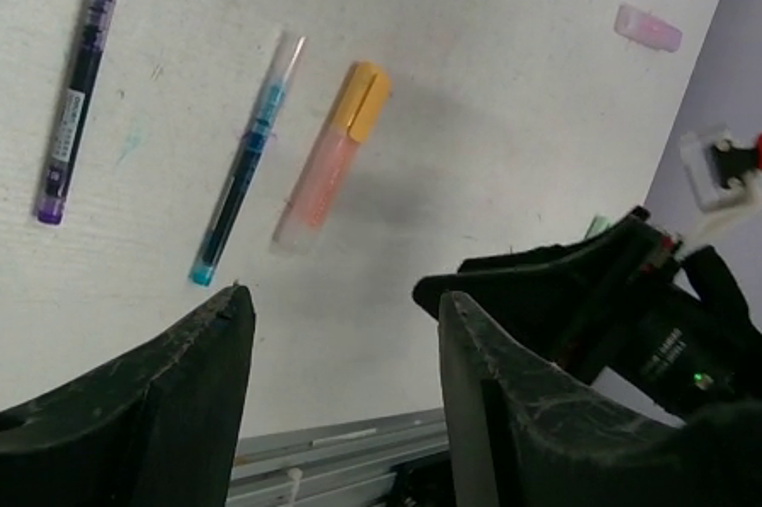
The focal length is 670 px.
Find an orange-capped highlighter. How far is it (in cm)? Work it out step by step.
Location: (368, 85)
Endpoints: (287, 247), (377, 66)
Size in pixels = √((377 − 287)² + (247 − 66)²) = 202 px
Physical size ≈ 11.8 cm
Depth = focal length × physical size / size in pixels = 670 × 11.8 / 202 = 39.1 cm
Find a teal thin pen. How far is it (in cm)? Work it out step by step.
Location: (288, 53)
Endpoints: (200, 283), (295, 35)
Size in pixels = √((295 − 200)² + (283 − 35)²) = 266 px
Physical size ≈ 14.0 cm
Depth = focal length × physical size / size in pixels = 670 × 14.0 / 266 = 35.3 cm
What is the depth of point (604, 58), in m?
0.607
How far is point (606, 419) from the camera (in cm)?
7.7
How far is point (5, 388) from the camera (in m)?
0.301
